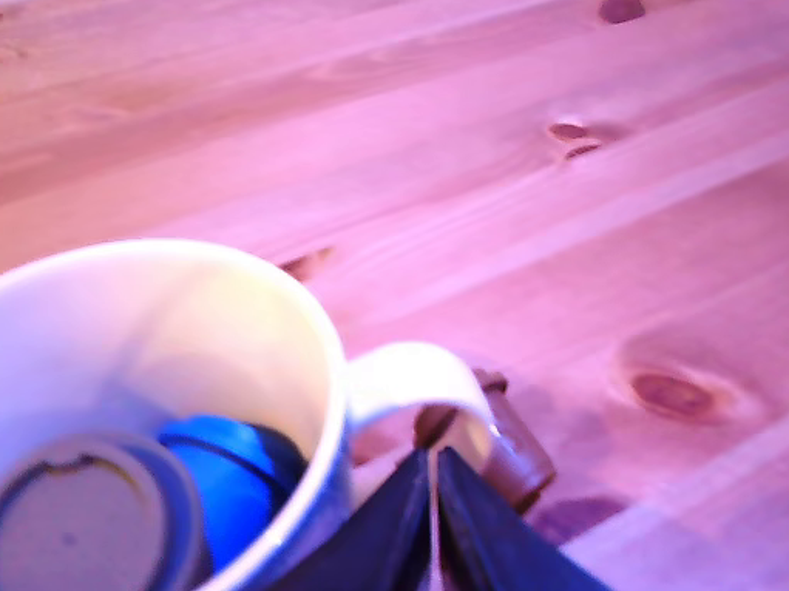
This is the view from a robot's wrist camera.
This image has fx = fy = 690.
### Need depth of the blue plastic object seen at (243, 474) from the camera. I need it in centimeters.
15.1

